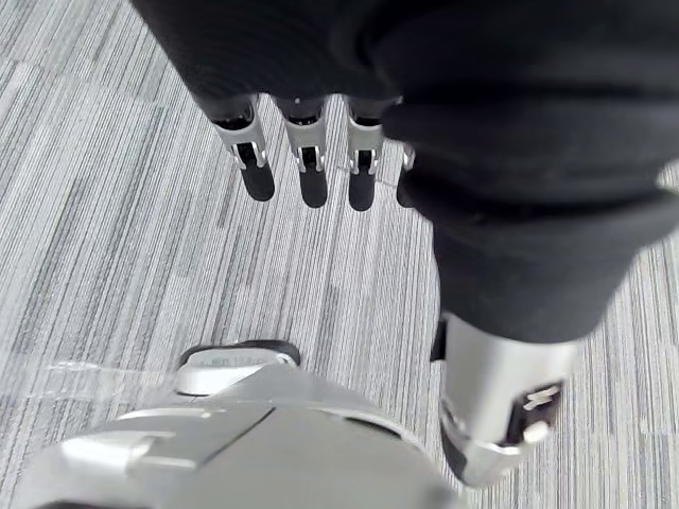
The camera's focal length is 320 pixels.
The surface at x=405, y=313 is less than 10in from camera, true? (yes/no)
no
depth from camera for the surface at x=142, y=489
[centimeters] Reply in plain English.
The surface at x=142, y=489 has a depth from the camera of 12.7cm.
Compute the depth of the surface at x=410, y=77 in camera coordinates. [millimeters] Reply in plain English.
The surface at x=410, y=77 appears at a camera distance of 68mm.
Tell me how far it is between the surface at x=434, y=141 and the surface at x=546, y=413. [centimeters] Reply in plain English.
Measured in 3D, the distance from the surface at x=434, y=141 to the surface at x=546, y=413 is 11.7cm.
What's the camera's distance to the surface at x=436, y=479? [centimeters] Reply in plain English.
The surface at x=436, y=479 sits 18.2cm from the camera.
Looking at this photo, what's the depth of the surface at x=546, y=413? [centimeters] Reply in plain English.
From the viewpoint of this photo, the surface at x=546, y=413 is 12.6cm away.
